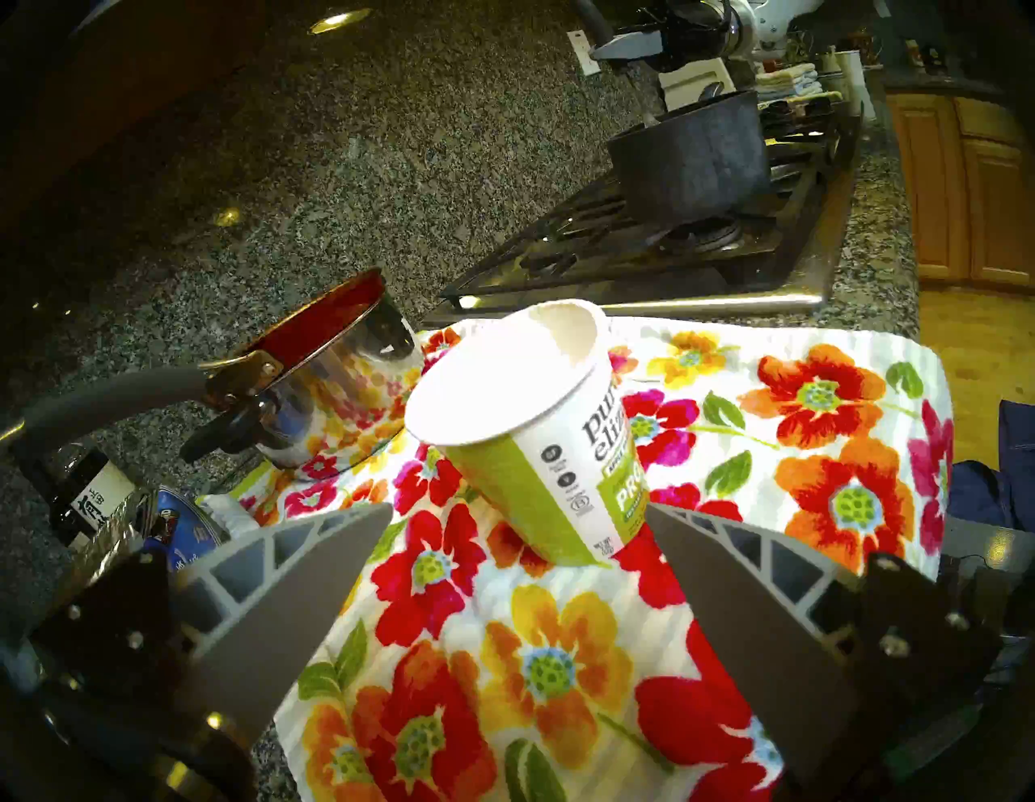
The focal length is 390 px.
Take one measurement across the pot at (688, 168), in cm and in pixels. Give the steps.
True span ≈ 13.2 cm
Edge pixels: (619, 183), (764, 142)
Span in pixels = √((764 − 619)² + (183 − 142)²) = 151 px
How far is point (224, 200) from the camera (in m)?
0.445
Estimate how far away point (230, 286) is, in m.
0.468
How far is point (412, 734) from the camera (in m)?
0.141
